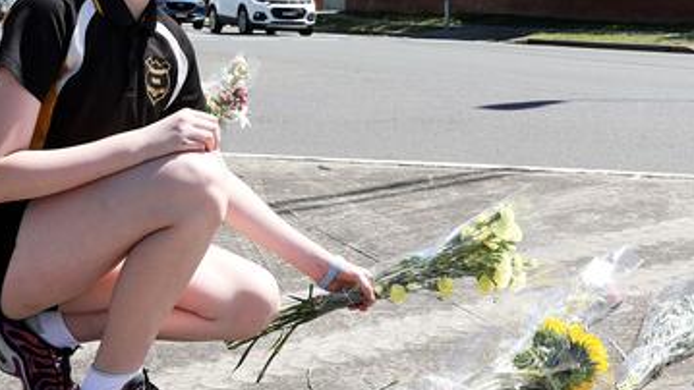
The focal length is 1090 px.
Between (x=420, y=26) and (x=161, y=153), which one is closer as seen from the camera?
(x=161, y=153)

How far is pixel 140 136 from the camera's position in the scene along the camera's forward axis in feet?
7.79

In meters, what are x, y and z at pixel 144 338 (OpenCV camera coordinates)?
(-0.47, 0.33, 2.49)

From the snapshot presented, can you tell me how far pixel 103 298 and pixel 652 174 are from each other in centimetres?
429

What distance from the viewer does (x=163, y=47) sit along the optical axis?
2675 millimetres

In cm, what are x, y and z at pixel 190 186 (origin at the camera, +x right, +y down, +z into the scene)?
(-35, -2, 239)

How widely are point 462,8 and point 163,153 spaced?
40.7 meters

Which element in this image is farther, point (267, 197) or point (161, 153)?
point (267, 197)

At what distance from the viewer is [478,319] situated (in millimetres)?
3695

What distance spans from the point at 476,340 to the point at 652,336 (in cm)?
56

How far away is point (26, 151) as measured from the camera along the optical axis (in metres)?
2.32

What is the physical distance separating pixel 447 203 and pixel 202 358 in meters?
2.34

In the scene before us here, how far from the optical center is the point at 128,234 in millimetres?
2407

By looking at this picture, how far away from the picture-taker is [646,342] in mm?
3178

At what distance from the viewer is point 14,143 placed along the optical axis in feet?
7.55

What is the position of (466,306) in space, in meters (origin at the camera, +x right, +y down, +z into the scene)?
(0.42, 0.39, 3.85)

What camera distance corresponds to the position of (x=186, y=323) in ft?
9.05

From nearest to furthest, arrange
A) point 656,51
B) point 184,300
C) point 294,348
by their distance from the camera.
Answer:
1. point 184,300
2. point 294,348
3. point 656,51

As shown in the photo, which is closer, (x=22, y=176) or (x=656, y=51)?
(x=22, y=176)

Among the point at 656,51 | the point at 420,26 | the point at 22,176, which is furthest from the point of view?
the point at 420,26

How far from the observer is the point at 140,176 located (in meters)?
2.38

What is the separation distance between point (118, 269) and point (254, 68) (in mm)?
1503

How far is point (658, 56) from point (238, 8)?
11619mm
